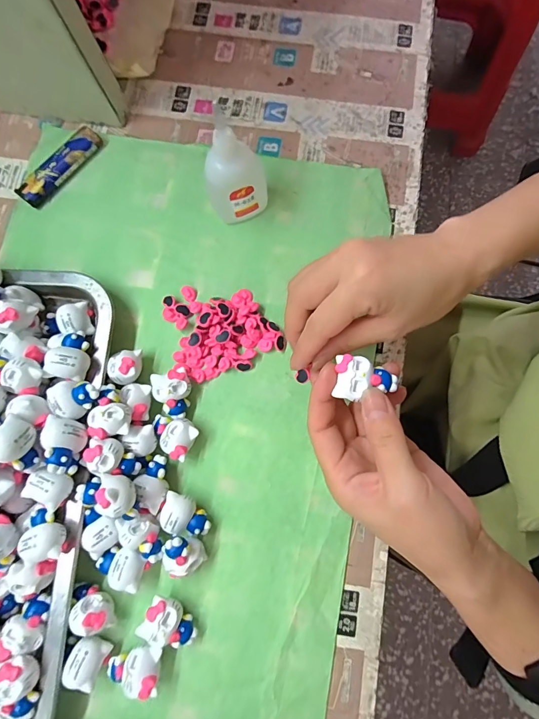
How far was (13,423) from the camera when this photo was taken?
0.789ft

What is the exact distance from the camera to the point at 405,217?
0.983 ft

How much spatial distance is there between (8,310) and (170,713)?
27.9cm

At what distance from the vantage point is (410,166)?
1.011ft

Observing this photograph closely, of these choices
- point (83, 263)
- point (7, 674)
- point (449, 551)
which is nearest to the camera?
point (449, 551)

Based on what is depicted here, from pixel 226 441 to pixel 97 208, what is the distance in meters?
0.218

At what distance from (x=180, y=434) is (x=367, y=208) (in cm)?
22.4

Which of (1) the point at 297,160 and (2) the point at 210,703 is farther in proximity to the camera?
(1) the point at 297,160

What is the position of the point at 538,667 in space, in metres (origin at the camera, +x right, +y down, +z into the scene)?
(0.146, 0.165, 0.197)

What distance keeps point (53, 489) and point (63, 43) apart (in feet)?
0.968

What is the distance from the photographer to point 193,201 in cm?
31.7

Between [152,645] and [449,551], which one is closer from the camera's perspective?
[449,551]

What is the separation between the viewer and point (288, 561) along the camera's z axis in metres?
0.260

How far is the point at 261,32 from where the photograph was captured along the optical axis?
0.349 meters

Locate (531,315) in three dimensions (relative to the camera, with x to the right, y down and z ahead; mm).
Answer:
(265, -45, 360)

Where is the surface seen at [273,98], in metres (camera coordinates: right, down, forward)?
(0.005, -0.232, 0.331)

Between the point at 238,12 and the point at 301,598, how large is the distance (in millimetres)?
501

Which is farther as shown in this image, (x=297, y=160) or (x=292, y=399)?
(x=297, y=160)

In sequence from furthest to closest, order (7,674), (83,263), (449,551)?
(83,263)
(7,674)
(449,551)

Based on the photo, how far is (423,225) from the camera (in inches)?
43.72

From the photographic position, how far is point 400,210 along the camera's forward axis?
30.1cm

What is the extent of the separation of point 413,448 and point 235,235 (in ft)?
0.689

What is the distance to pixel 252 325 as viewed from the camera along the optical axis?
11.26 inches
